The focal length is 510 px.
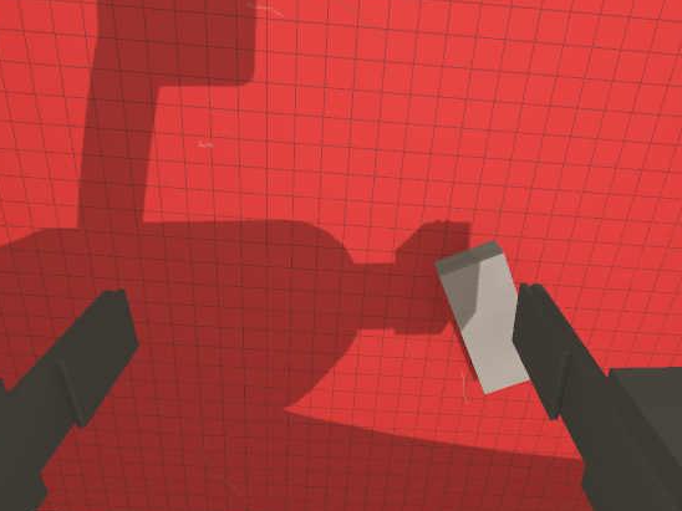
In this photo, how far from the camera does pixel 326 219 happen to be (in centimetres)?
20.5

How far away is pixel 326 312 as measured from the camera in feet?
0.73

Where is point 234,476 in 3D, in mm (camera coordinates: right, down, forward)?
(-55, 114, 261)

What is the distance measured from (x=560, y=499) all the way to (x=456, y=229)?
0.551 feet

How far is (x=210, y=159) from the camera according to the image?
0.20 meters

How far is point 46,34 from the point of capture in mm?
181

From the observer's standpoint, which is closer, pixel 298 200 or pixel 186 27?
pixel 186 27

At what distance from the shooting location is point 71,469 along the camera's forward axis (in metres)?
0.26

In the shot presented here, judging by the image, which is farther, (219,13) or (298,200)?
(298,200)

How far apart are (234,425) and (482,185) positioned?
0.16 meters

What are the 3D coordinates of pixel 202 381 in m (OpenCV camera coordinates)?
(-0.064, 0.059, 0.237)

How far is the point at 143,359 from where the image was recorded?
0.23 metres

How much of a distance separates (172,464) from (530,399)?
181mm

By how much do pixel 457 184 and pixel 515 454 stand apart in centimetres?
14.6

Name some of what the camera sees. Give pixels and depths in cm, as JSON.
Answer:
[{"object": "block", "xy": [484, 312], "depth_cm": 20.3}]

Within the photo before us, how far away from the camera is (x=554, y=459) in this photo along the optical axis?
0.25 metres

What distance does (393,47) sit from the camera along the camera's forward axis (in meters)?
0.18
